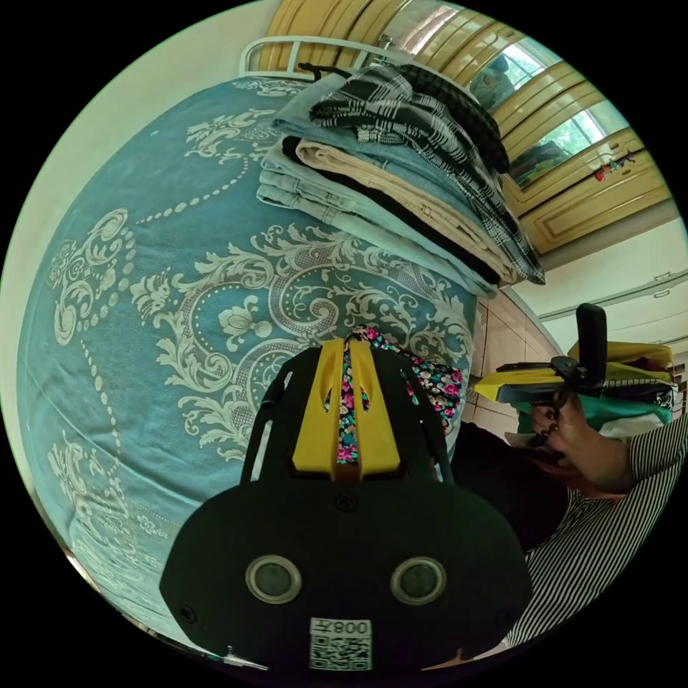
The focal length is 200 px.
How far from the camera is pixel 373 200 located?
23.0 centimetres

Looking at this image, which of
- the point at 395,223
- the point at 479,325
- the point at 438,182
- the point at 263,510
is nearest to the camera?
the point at 263,510

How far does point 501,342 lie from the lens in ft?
4.14

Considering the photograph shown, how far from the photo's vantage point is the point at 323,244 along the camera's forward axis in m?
0.25

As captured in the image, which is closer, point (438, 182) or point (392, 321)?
point (438, 182)

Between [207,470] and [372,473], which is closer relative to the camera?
[372,473]

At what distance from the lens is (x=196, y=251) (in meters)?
0.20

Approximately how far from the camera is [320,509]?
45mm

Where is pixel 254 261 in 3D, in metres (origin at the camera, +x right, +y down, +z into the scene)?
(-0.117, -0.112, 0.225)

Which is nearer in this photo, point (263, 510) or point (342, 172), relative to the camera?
point (263, 510)

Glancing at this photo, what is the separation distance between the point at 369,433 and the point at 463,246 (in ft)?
1.03

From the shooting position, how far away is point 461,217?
208 millimetres

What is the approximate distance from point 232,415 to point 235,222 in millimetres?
253

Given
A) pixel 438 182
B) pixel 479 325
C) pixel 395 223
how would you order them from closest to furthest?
1. pixel 438 182
2. pixel 395 223
3. pixel 479 325

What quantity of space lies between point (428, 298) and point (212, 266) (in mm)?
309

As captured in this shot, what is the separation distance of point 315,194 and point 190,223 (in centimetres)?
18.7

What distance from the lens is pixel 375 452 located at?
6.5 centimetres

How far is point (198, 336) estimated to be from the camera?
0.20m

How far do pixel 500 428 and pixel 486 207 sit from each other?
163.5 cm

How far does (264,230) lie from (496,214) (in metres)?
0.30

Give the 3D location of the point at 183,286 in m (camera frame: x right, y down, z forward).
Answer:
(-0.204, -0.080, 0.196)

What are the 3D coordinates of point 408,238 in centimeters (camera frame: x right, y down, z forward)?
(9.7, -17.3, 27.5)

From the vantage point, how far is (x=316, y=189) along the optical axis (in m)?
0.22
